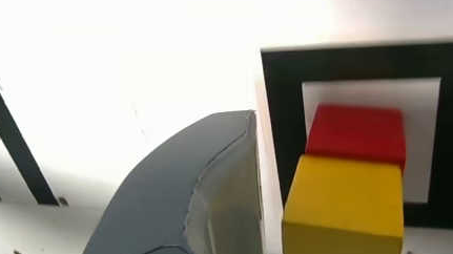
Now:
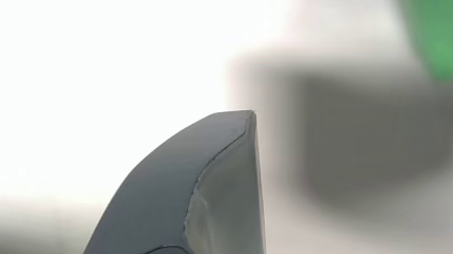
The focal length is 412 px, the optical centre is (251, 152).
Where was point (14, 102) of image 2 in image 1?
out of view
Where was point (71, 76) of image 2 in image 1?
out of view
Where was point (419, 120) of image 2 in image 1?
out of view
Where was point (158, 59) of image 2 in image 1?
out of view
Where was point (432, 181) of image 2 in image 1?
out of view
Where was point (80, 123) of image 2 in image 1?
out of view
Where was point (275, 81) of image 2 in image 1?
out of view
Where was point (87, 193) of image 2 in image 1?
out of view
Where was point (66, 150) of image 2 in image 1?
out of view
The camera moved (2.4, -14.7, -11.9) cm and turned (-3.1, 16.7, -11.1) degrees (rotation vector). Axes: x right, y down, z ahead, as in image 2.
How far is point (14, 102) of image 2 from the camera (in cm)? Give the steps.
Match in image 1: out of view, so can't triangulate
Depth ≈ 23.8 cm
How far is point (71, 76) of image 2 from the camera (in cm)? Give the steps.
Match in image 1: out of view, so can't triangulate
Depth ≈ 22.3 cm
